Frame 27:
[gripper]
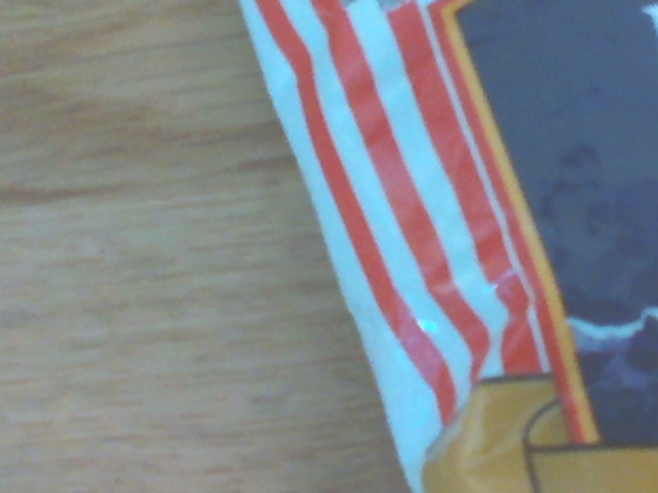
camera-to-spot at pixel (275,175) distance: 18 centimetres.
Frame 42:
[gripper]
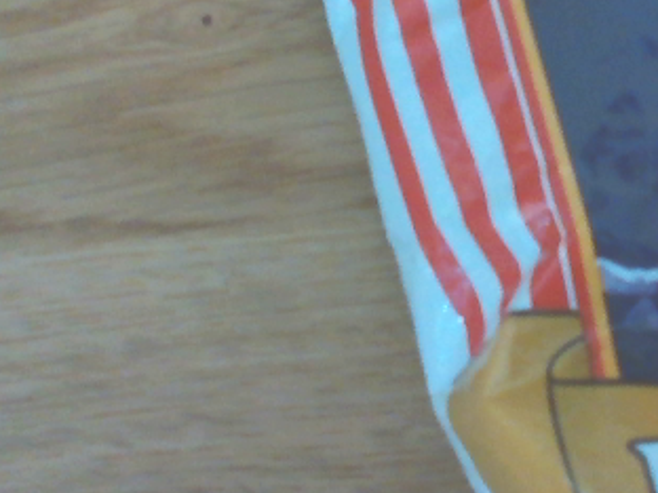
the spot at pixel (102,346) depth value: 18 centimetres.
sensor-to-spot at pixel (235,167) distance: 18 centimetres.
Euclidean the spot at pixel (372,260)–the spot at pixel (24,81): 6 centimetres.
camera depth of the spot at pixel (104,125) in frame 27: 18 centimetres.
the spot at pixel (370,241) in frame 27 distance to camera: 16 centimetres.
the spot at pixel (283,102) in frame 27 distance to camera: 17 centimetres.
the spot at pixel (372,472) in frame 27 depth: 18 centimetres.
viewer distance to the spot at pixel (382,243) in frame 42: 19 centimetres.
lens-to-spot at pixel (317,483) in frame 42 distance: 18 centimetres.
